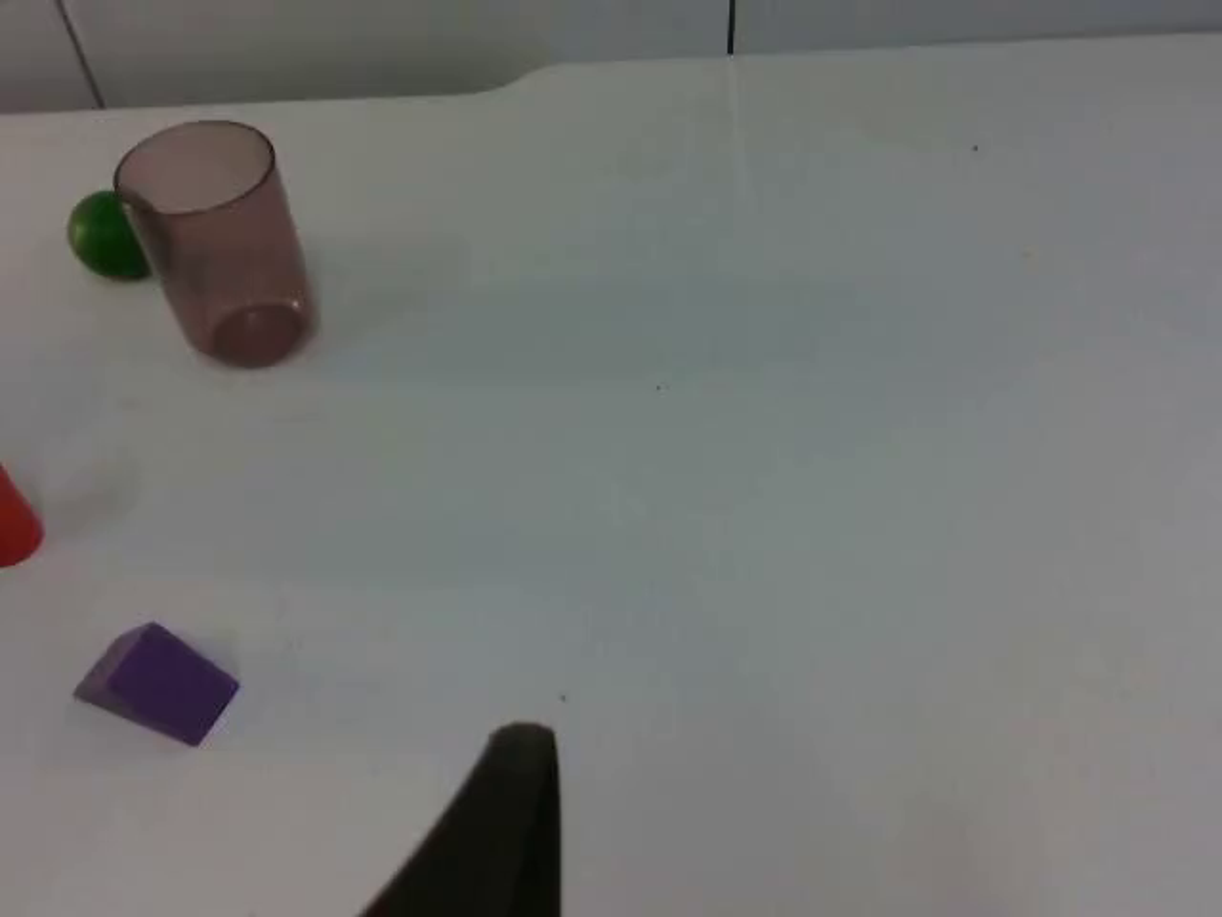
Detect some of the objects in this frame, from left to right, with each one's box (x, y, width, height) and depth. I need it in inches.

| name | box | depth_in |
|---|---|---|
| green ball | [67, 191, 82, 90] | 23.2 |
| purple block | [74, 623, 165, 124] | 16.7 |
| translucent brown cup | [115, 120, 202, 249] | 21.4 |

